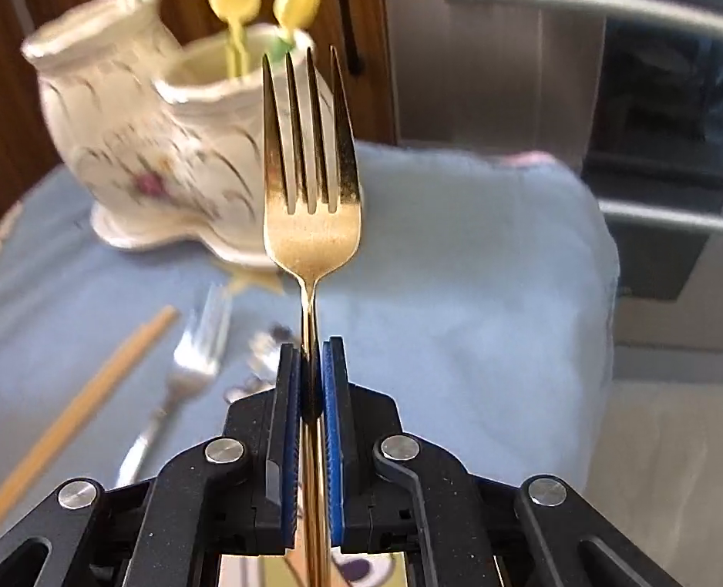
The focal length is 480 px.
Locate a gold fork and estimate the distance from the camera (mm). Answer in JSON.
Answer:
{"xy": [311, 195], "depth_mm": 137}

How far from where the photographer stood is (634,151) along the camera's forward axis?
420 millimetres

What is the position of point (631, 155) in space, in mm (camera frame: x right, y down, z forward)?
(287, -134, 425)

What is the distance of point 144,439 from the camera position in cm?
20.2

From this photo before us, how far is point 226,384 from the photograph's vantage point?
0.223 metres

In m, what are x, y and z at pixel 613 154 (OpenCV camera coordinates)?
(0.268, -0.136, 0.432)

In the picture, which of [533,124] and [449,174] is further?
[533,124]

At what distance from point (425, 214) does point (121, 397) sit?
20.1 cm

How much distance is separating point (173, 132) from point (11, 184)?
472 mm

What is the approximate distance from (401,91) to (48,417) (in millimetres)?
411

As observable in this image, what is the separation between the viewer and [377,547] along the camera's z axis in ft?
0.237

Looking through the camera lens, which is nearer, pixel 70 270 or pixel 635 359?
pixel 70 270

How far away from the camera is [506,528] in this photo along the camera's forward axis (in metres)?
0.072

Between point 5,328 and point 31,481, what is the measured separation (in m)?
0.119

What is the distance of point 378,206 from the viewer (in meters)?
0.289

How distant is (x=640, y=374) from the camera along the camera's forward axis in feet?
2.324

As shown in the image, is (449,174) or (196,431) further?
(449,174)

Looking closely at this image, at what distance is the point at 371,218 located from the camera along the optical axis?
0.930ft
